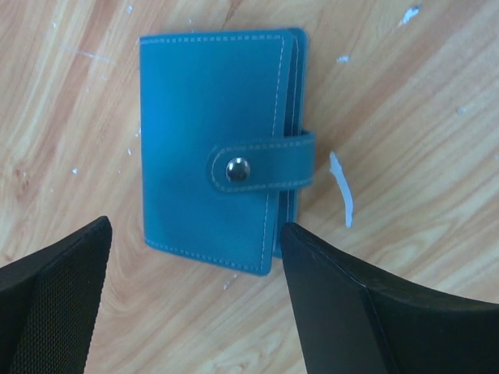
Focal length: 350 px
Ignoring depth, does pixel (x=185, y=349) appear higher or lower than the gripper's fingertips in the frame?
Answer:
In the frame, pixel (x=185, y=349) appears lower than the gripper's fingertips.
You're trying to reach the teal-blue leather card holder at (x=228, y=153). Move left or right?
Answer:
Looks like right.
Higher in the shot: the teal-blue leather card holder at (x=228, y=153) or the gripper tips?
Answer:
The teal-blue leather card holder at (x=228, y=153) is higher in the shot.
